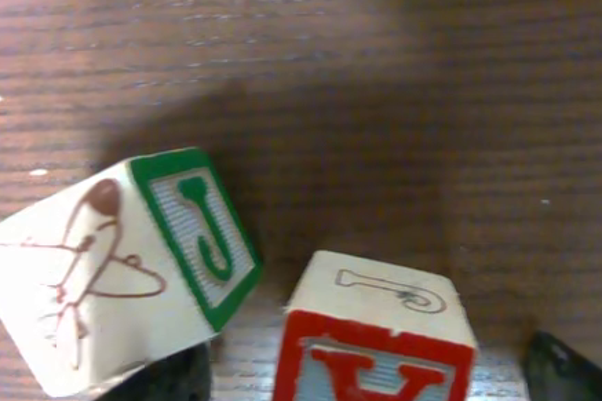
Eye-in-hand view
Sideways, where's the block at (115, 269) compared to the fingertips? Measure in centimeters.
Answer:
Something like 3.6cm to the left.
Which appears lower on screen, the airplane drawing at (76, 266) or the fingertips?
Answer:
In the picture, the fingertips appear lower than the airplane drawing at (76, 266).
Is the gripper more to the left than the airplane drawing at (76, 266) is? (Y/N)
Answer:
N
